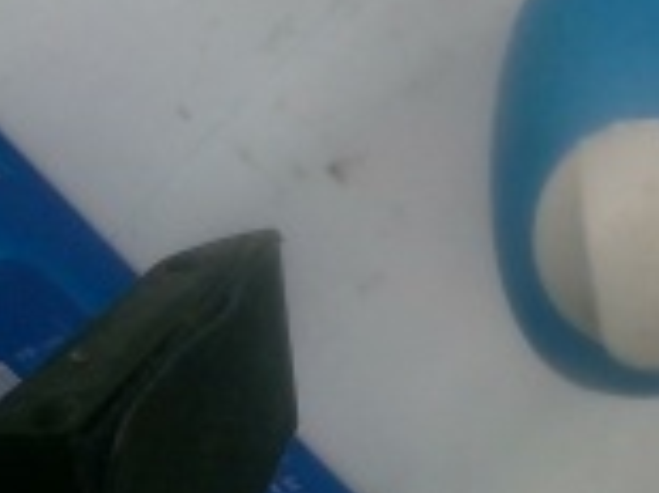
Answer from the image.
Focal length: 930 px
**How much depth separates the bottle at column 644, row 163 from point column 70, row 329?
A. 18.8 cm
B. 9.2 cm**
A

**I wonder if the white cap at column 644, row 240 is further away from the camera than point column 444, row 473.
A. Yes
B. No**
B

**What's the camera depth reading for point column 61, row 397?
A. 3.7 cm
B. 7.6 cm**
B

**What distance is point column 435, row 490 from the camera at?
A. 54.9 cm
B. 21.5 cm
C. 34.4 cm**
C

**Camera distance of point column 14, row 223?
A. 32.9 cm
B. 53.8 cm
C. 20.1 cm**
A

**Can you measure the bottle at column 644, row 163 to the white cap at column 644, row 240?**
1.1 cm.

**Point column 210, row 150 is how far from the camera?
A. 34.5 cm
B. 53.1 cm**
A

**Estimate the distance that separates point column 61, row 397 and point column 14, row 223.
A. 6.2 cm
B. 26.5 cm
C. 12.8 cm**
B

